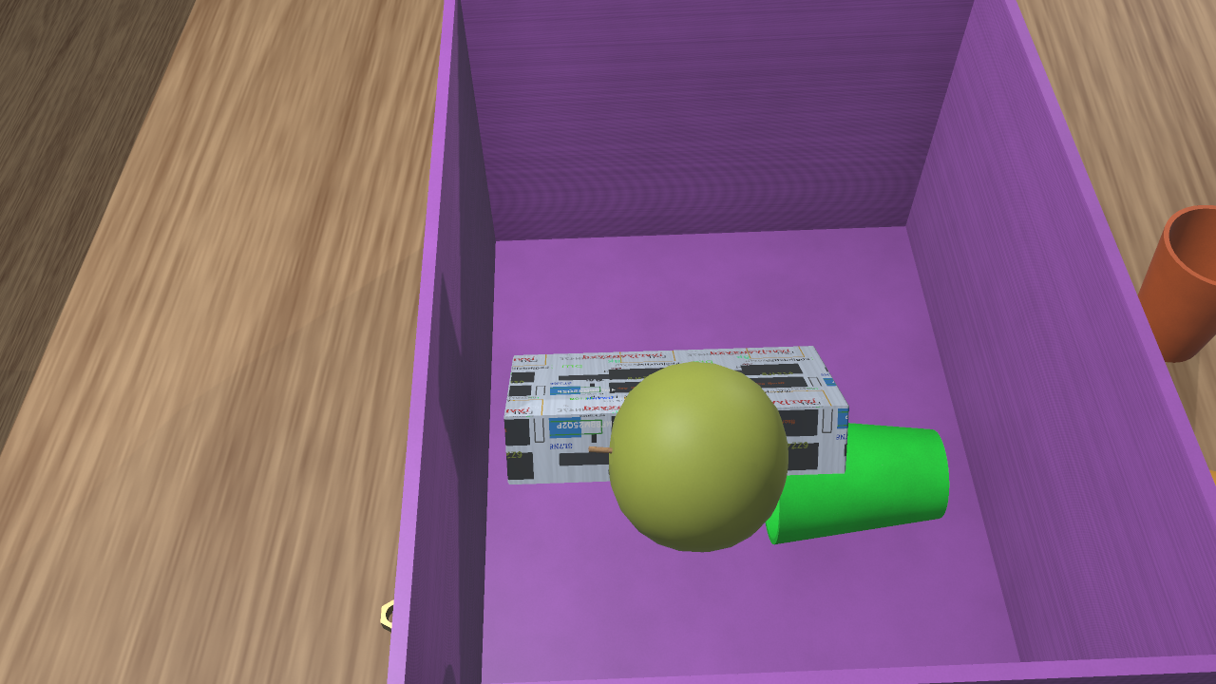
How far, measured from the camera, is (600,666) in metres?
0.588

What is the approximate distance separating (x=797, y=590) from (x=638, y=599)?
0.089 meters

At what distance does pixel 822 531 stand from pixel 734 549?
57 mm

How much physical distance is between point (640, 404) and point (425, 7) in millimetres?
581

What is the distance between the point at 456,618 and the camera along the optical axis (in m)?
0.496

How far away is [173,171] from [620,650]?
0.497 m

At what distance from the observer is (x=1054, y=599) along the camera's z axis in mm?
538

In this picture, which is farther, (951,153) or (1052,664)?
(951,153)

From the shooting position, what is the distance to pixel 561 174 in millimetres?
717

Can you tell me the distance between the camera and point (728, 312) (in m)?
0.728

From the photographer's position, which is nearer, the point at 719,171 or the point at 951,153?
the point at 951,153

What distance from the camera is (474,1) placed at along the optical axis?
60.7cm

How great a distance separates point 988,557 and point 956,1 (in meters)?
0.315

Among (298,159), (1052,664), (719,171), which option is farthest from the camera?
(298,159)

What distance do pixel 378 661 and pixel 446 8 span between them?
1.154 ft

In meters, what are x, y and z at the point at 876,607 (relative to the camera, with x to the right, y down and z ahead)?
(0.148, 0.147, 0.605)

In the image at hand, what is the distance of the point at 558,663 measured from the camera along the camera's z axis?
1.932ft

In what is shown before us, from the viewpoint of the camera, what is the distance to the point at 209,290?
2.458ft

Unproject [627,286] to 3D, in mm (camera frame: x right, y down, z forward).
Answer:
(13, -38, 742)

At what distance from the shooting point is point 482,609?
23.60 inches

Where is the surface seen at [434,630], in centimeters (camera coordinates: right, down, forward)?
(-6.8, 11.4, 43.2)

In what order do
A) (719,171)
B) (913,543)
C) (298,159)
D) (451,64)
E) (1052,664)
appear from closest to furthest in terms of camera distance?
(1052,664), (451,64), (913,543), (719,171), (298,159)
